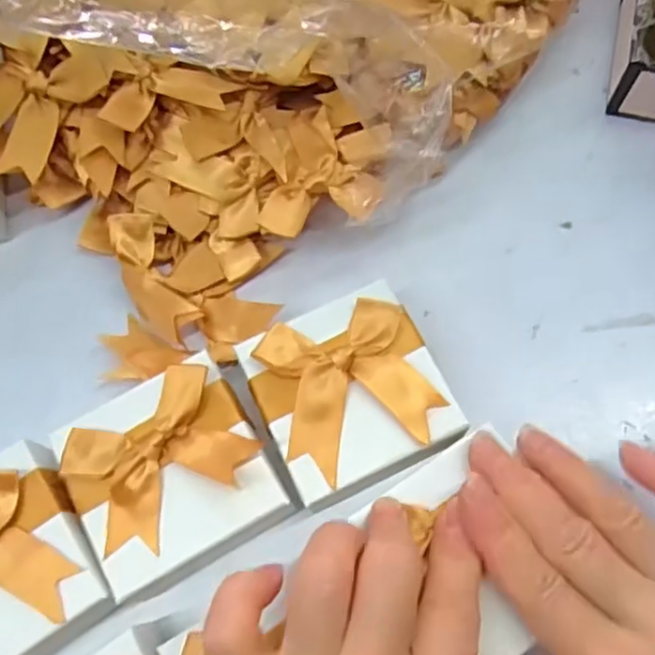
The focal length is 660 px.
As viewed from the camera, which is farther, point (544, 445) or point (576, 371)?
point (576, 371)

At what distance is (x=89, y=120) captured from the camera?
29.6 centimetres

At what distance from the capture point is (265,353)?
256mm

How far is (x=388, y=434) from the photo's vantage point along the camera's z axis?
24.9 cm

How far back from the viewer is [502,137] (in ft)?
1.044

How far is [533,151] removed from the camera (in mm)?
316

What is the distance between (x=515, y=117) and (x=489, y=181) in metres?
0.040

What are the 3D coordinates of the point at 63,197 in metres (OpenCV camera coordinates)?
(-0.125, -0.062, 0.314)

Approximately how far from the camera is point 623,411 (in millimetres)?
276

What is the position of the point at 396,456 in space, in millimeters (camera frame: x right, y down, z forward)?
(26, 48, 246)

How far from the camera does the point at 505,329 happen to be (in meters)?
0.289

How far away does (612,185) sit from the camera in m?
0.311

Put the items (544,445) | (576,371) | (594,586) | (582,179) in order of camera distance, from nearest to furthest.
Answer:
(594,586), (544,445), (576,371), (582,179)

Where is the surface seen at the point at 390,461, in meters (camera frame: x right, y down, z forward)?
(0.023, 0.050, 0.246)

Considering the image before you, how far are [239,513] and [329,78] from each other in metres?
0.198

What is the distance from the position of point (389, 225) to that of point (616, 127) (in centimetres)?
12.4

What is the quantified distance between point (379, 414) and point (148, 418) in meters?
0.088

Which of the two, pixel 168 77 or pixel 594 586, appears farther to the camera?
pixel 168 77

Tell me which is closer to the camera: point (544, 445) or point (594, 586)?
point (594, 586)

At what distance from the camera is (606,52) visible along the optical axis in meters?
0.337

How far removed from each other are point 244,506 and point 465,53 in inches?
8.61

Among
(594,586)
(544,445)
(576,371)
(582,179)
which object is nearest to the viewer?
(594,586)

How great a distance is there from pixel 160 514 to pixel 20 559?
0.051 meters
